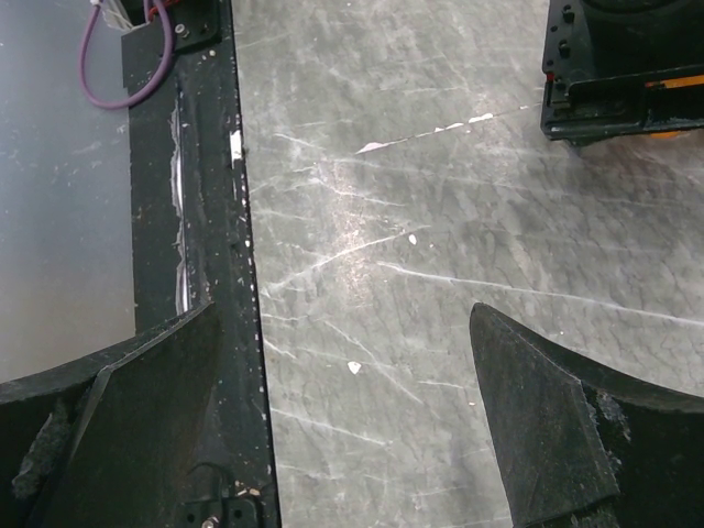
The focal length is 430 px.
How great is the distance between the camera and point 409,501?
0.29 m

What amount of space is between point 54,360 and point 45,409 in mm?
405

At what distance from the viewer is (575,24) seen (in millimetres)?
232

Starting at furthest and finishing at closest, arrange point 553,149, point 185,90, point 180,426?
point 185,90 → point 553,149 → point 180,426

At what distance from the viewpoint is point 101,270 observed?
0.40 meters

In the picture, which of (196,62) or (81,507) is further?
(196,62)

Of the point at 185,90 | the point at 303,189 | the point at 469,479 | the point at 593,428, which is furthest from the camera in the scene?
the point at 185,90

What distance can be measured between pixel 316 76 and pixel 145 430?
354 mm

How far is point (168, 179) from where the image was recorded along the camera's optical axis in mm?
400

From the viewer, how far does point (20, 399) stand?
0.07 metres

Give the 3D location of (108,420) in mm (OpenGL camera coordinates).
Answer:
(-50, -31, -85)

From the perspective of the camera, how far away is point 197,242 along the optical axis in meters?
0.38

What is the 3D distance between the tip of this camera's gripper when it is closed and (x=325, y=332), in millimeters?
191

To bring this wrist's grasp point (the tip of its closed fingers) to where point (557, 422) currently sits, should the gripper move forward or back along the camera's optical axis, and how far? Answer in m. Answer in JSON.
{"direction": "back", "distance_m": 0.068}

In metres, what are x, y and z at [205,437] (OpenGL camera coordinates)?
(-0.123, -0.139, -0.340)

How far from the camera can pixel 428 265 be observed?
326 mm

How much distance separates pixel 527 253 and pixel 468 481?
0.531 ft

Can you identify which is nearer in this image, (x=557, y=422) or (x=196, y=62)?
(x=557, y=422)

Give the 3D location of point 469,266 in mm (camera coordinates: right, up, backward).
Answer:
(80, -4, -318)

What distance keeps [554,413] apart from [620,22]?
19.4 cm

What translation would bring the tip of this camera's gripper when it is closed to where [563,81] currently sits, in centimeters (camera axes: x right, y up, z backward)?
(11.5, 11.6, -8.3)

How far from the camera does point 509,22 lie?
35.0cm

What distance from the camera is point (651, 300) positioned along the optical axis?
0.928 ft

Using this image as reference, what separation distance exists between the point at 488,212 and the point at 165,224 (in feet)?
0.92

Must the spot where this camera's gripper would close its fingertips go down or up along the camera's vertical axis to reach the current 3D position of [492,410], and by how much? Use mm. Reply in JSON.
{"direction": "down", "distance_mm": 25}

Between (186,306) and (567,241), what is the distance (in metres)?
0.30

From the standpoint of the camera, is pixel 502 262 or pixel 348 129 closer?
pixel 502 262
